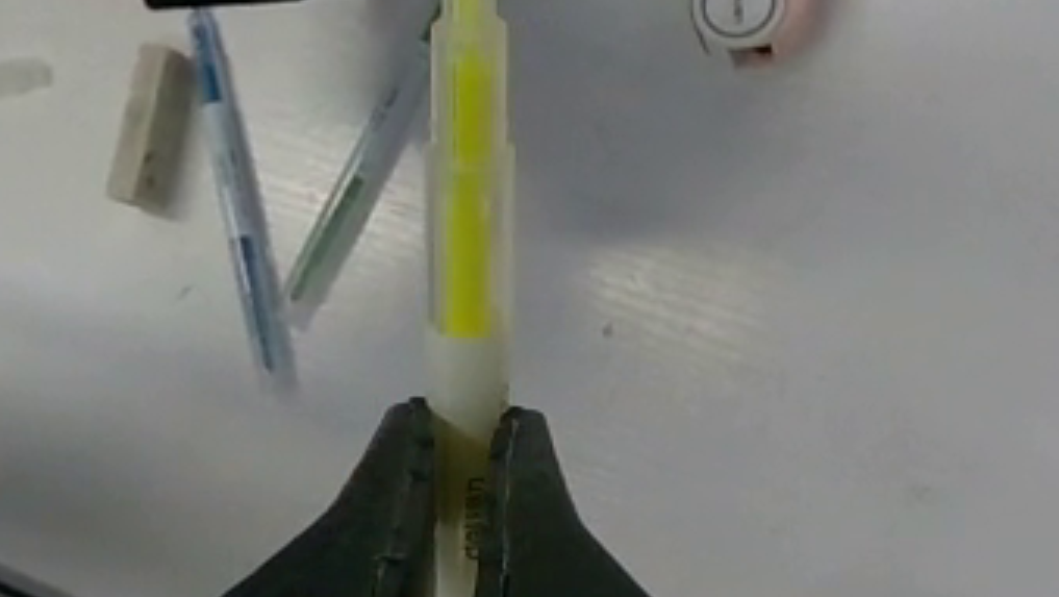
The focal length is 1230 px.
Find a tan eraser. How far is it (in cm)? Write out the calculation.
Location: (160, 85)
Endpoints: (137, 203), (171, 51)
Size in the image = sqrt((171 - 137)^2 + (203 - 51)^2) = 156 px
True size ≈ 5.2 cm
Depth = focal length * true size / size in the image = 1230 * 5.2 / 156 = 41.0 cm
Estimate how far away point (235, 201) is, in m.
0.404
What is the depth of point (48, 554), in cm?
41.6
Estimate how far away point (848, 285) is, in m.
0.350
